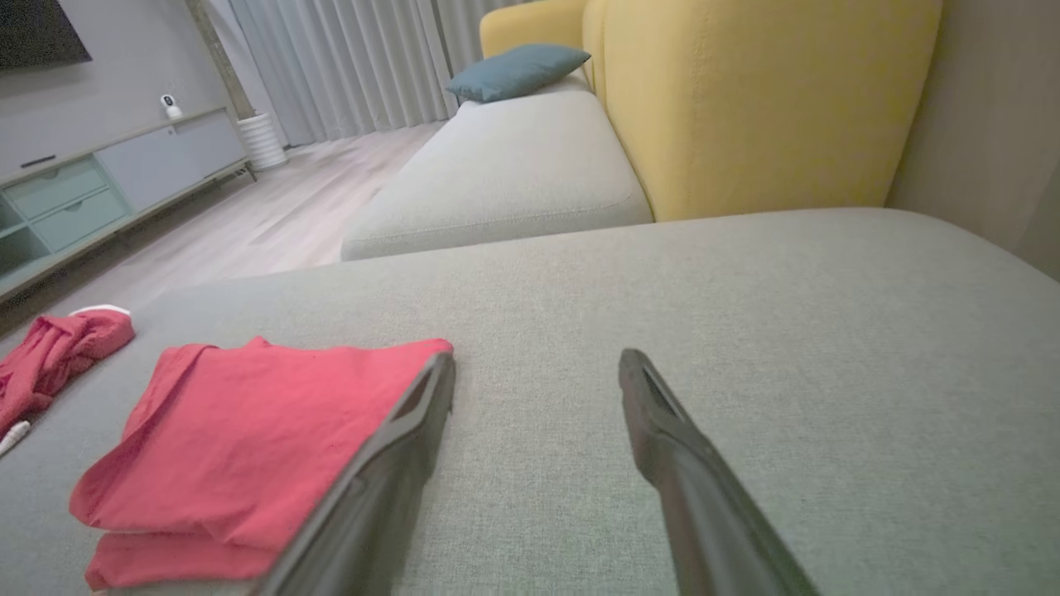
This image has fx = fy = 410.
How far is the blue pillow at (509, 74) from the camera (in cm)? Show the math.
True span: about 51.3 cm
Endpoints: (457, 95), (576, 48)
Span in the image = sqrt((576 - 457)^2 + (95 - 48)^2) = 128 px
Depth = focal length * true span / span in the image = 410 * 51.3 / 128 = 164.3 cm
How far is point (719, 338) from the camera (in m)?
0.300
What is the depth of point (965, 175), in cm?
44.8
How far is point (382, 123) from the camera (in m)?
3.614
